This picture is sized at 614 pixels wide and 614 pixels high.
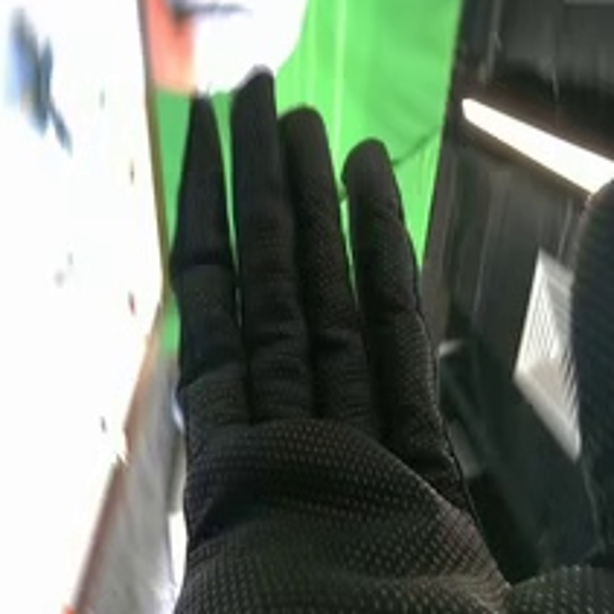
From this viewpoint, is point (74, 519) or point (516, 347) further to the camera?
point (516, 347)

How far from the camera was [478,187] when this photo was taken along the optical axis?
2.538 metres

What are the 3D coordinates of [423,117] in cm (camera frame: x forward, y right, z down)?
(141.4, 49.9, -45.7)

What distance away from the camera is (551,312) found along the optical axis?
6.598 feet

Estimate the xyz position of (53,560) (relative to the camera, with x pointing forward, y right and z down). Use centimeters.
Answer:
(20.3, -15.9, 9.0)

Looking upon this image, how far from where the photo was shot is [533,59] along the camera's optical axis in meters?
2.237

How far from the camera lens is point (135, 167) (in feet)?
1.183

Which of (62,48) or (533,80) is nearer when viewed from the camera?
(62,48)

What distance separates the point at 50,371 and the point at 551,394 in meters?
2.480

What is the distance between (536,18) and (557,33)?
16.0 centimetres

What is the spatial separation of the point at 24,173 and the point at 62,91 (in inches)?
2.28

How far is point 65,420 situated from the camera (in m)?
0.220

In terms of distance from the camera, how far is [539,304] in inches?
81.89

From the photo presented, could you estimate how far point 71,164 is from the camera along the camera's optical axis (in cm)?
23.6

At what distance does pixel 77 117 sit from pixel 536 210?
2.510 m

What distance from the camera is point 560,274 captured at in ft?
6.414

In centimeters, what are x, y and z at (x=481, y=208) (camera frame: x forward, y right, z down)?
(251.8, 133.3, -42.6)

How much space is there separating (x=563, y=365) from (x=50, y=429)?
243.0cm

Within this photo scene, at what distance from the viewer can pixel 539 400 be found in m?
2.099

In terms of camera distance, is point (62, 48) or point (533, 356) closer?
point (62, 48)

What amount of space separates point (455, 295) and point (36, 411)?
9.706ft
